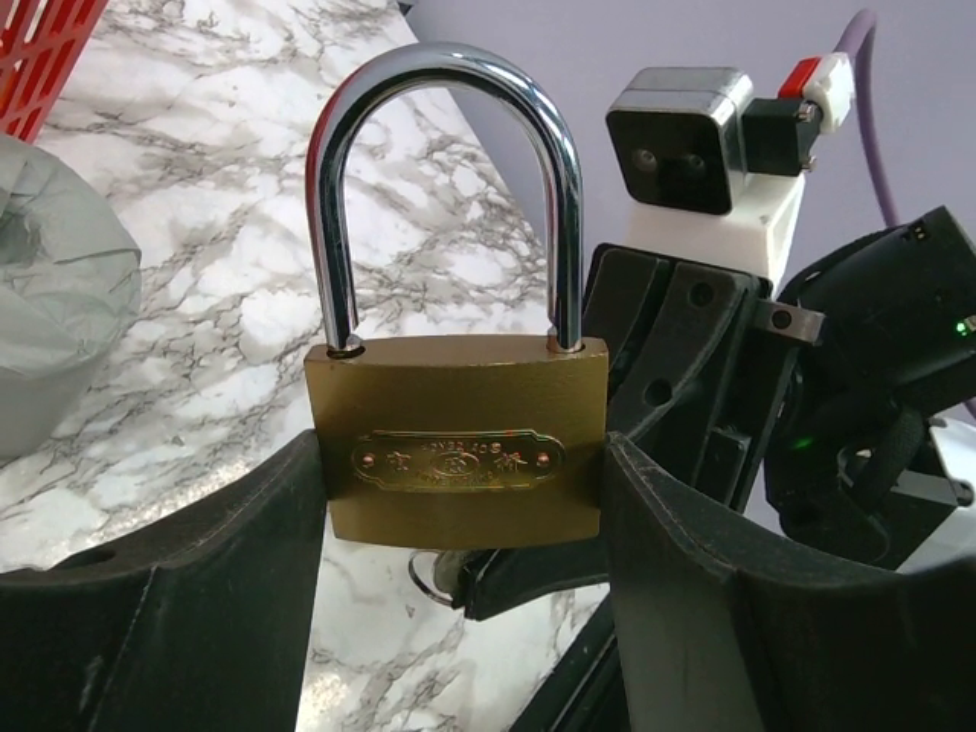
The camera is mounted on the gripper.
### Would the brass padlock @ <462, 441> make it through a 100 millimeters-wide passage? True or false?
True

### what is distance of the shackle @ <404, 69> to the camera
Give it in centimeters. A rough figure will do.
About 11 centimeters

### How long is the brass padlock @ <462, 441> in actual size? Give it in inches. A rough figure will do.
About 4 inches

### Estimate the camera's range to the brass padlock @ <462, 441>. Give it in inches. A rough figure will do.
About 5 inches

